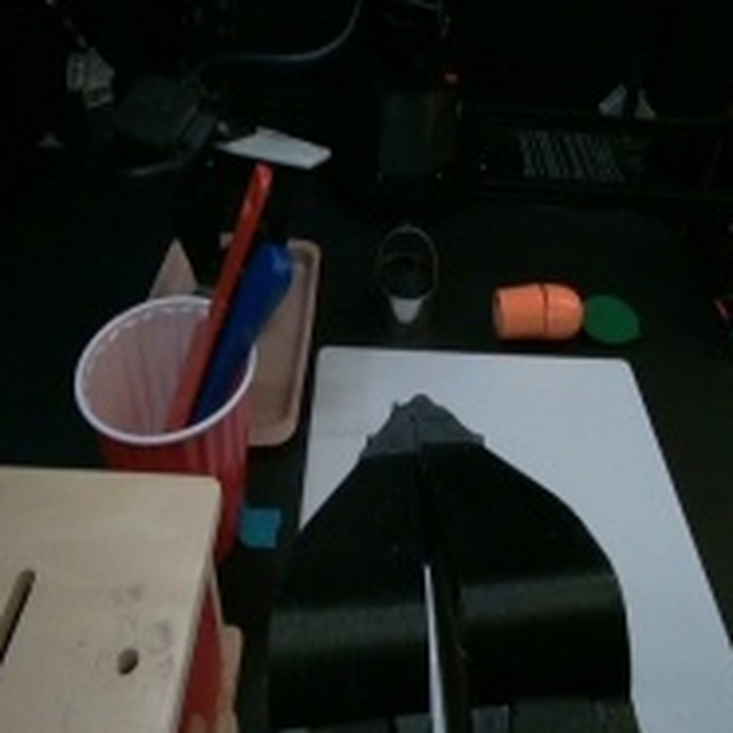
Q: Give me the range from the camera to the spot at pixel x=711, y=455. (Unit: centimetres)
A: Roughly 45.4 centimetres
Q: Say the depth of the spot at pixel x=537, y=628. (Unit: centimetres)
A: Roughly 7.3 centimetres
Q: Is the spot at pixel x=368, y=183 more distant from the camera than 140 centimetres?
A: No
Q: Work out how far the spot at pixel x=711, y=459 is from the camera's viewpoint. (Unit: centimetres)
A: Roughly 45.3 centimetres
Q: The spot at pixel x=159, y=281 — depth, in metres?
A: Roughly 0.572 metres
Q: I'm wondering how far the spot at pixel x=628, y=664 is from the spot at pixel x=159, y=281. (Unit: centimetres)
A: Roughly 55.6 centimetres
